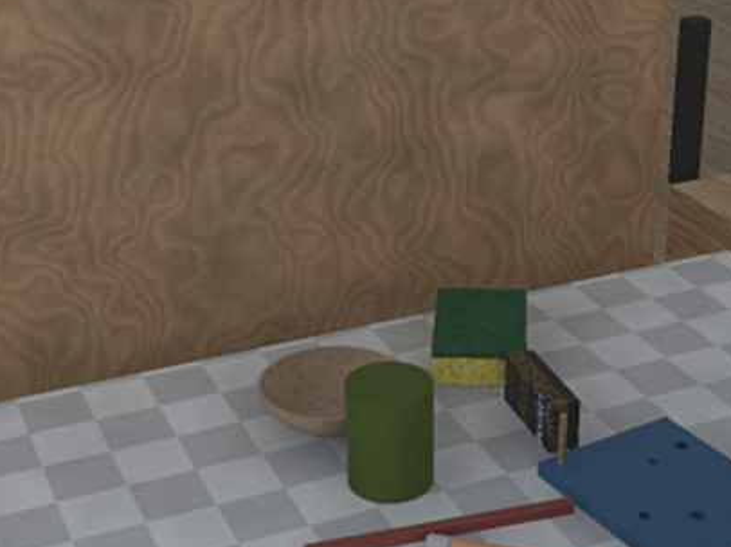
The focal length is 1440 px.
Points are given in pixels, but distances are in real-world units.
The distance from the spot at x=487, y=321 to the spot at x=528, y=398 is 102mm.
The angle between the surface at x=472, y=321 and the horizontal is 0 deg.
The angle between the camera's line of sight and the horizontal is 25 deg.
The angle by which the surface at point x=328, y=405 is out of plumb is 90 deg.
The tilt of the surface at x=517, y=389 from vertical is 0 deg.
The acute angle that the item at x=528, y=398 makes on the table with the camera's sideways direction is 72 deg.
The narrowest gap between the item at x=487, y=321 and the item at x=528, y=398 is 11mm.
